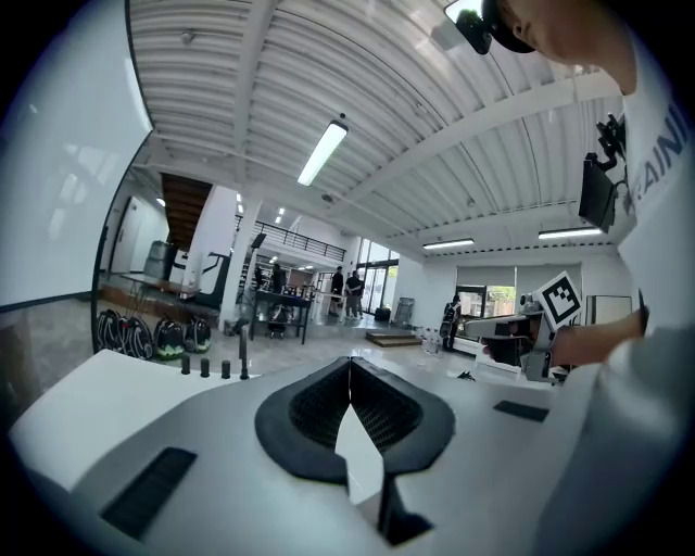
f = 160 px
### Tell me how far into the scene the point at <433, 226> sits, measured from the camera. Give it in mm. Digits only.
3476

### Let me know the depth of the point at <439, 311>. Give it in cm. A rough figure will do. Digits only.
493

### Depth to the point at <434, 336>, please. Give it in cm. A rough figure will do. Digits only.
470

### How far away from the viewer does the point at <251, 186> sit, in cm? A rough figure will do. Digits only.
281

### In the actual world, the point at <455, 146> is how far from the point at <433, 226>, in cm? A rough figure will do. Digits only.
222

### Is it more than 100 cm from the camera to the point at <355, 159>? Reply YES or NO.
YES

